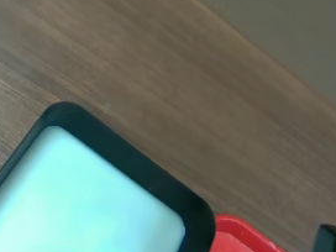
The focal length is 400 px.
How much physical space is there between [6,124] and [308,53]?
0.400 metres

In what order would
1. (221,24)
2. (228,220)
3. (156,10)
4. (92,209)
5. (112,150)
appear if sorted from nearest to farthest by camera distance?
(92,209) → (112,150) → (228,220) → (156,10) → (221,24)

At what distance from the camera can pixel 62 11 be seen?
41.8 centimetres

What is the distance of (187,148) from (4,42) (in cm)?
21.9

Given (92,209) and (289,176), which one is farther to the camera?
(289,176)

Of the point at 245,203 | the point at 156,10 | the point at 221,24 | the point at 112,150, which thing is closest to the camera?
the point at 112,150

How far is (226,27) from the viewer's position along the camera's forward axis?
54.9cm

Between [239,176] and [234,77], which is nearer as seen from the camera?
[239,176]

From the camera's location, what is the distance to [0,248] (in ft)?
0.991

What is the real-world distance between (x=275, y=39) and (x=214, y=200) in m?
0.247

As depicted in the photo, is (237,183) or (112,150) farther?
(237,183)

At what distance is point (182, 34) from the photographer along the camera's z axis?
501mm

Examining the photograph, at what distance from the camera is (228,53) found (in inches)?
20.90

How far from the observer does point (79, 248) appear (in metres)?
0.336

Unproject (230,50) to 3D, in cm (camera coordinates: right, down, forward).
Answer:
(8.0, -10.0, 53.6)

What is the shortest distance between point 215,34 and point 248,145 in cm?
15.3

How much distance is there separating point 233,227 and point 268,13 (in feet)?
0.900

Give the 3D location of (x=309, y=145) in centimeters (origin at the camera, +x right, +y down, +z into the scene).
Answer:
(17.9, 2.4, 54.7)

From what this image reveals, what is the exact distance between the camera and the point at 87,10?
0.436 metres

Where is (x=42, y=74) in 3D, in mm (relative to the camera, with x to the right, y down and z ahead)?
(-123, -50, 379)

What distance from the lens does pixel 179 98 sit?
462mm

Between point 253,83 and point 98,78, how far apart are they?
8.66 inches

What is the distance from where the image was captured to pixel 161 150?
423mm
